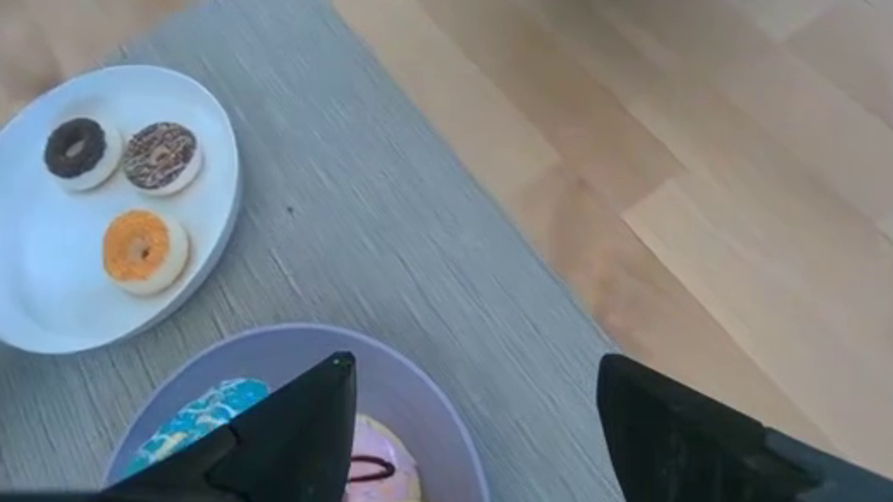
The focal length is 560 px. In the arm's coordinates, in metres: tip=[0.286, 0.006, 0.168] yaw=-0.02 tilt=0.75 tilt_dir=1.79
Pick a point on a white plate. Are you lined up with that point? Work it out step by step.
White plate: at (30, 226)
Going straight down, the gripper lands at: (534, 460)
Gap right in the picture ≈ -0.324 m
Gap up in the picture ≈ 0.153 m
Picture right, in the arm's axes = (cos(yaw), sin(yaw)) = (cos(-0.02), sin(-0.02)) = (1.000, -0.020)
Picture up, in the arm's axes = (-sin(yaw), cos(yaw)) = (0.020, 1.000)
Move = gap right × picture right + gap up × picture up = -0.324 × (1.000, -0.020) + 0.153 × (0.020, 1.000) = (-0.321, 0.159) m
Goal = tip + move = (0.286, 0.006) + (-0.321, 0.159) = (-0.035, 0.165) m
Distance to move = √((-0.321)² + 0.159²) = 0.358 m
Lined up (within 0.02 m)? 0.358 ≥ 0.02, so no
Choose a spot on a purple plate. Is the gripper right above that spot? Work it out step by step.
Purple plate: at (270, 353)
Going straight down, the gripper lands at: (534, 460)
Gap right in the picture ≈ -0.135 m
Gap up in the picture ≈ 0.055 m
Picture right, in the arm's axes = (cos(yaw), sin(yaw)) = (cos(-0.02), sin(-0.02)) = (1.000, -0.020)
Picture up, in the arm's axes = (-sin(yaw), cos(yaw)) = (0.020, 1.000)
Move = gap right × picture right + gap up × picture up = -0.135 × (1.000, -0.020) + 0.055 × (0.020, 1.000) = (-0.134, 0.058) m
Goal = tip + move = (0.286, 0.006) + (-0.134, 0.058) = (0.152, 0.064) m
Distance to move = √((-0.134)² + 0.058²) = 0.146 m
Lined up (within 0.02 m)? 0.146 ≥ 0.02, so no
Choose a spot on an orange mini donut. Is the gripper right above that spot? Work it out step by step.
Orange mini donut: at (145, 248)
Going straight down, the gripper lands at: (534, 460)
Gap right in the picture ≈ -0.217 m
Gap up in the picture ≈ 0.120 m
Picture right, in the arm's axes = (cos(yaw), sin(yaw)) = (cos(-0.02), sin(-0.02)) = (1.000, -0.020)
Picture up, in the arm's axes = (-sin(yaw), cos(yaw)) = (0.020, 1.000)
Move = gap right × picture right + gap up × picture up = -0.217 × (1.000, -0.020) + 0.120 × (0.020, 1.000) = (-0.215, 0.124) m
Goal = tip + move = (0.286, 0.006) + (-0.215, 0.124) = (0.071, 0.130) m
Distance to move = √((-0.215)² + 0.124²) = 0.248 m
Lined up (within 0.02 m)? 0.248 ≥ 0.02, so no
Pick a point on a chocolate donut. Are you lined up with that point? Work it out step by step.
Chocolate donut: at (164, 155)
Going straight down, the gripper lands at: (534, 460)
Gap right in the picture ≈ -0.220 m
Gap up in the picture ≈ 0.186 m
Picture right, in the arm's axes = (cos(yaw), sin(yaw)) = (cos(-0.02), sin(-0.02)) = (1.000, -0.020)
Picture up, in the arm's axes = (-sin(yaw), cos(yaw)) = (0.020, 1.000)
Move = gap right × picture right + gap up × picture up = -0.220 × (1.000, -0.020) + 0.186 × (0.020, 1.000) = (-0.216, 0.190) m
Goal = tip + move = (0.286, 0.006) + (-0.216, 0.190) = (0.070, 0.196) m
Distance to move = √((-0.216)² + 0.190²) = 0.288 m
Lined up (within 0.02 m)? 0.288 ≥ 0.02, so no
